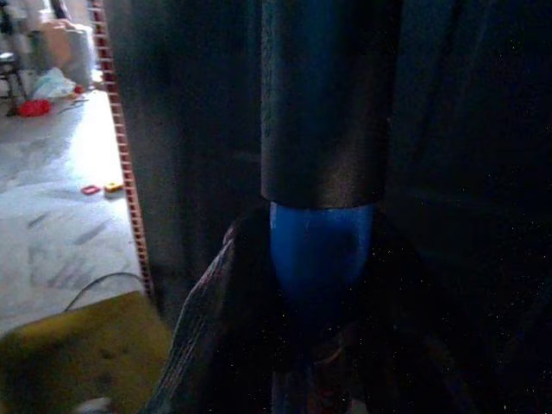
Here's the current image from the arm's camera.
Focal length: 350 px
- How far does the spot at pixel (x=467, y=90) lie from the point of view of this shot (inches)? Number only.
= 18.5
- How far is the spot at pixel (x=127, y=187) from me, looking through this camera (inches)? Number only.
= 28.7
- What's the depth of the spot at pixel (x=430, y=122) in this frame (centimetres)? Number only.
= 50.7
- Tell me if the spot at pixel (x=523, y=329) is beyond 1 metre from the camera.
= no
